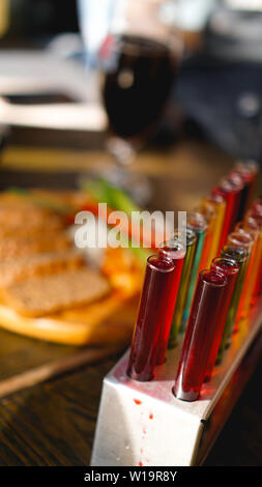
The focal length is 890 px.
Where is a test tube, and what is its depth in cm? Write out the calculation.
Position in the image: (199, 335)
Opposite edges: (184, 400), (213, 273)
Size in pixels = sqrt((213 - 184)^2 + (400 - 273)^2) = 130 px
True size ≈ 9.5 cm
Depth = focal length * true size / size in pixels = 890 * 9.5 / 130 = 65.0 cm
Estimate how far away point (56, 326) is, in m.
0.826
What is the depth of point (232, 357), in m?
0.721
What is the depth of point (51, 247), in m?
0.950
